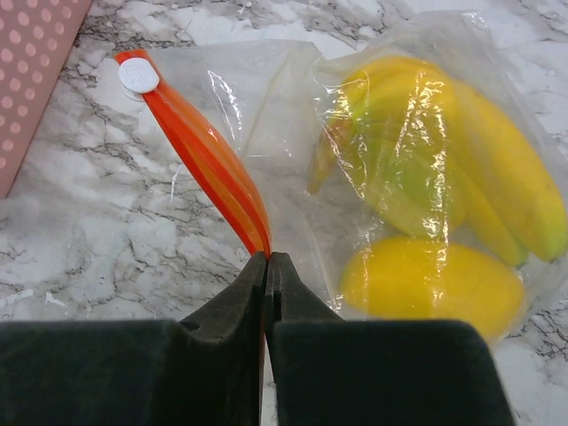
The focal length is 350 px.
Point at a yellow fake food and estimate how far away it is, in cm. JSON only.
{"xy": [424, 148], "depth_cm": 24.2}
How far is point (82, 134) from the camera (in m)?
0.296
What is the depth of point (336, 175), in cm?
27.7
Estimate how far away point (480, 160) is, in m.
0.237
